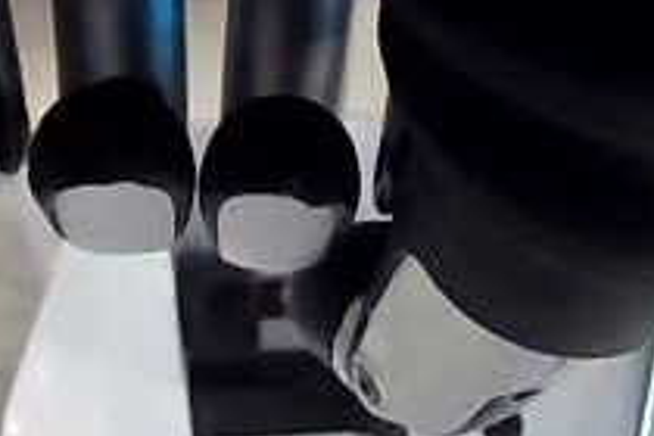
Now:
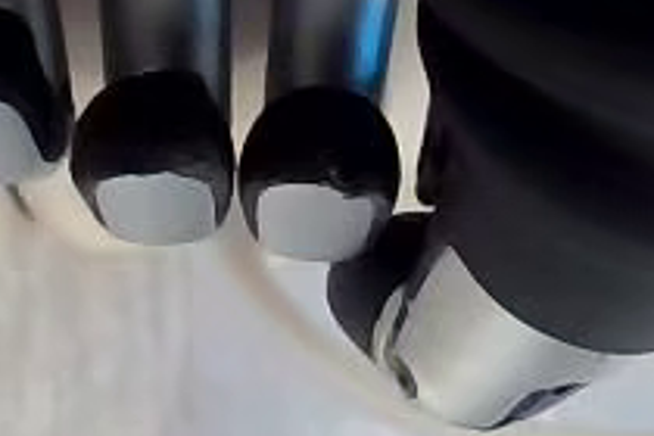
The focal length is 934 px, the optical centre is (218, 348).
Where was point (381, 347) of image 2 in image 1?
on the gripper
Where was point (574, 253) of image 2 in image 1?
on the gripper
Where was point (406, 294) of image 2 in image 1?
on the gripper
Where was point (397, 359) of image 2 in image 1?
on the gripper
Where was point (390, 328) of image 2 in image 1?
on the gripper
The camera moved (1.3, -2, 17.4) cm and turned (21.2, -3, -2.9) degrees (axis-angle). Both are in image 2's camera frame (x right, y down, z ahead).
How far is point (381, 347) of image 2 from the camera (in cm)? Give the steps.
In image 1: it moves with the camera, so can't triangulate
Depth by eye ≈ 11.0 cm
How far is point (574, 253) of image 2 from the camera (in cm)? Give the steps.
In image 1: it moves with the camera, so can't triangulate
Depth by eye ≈ 7.2 cm
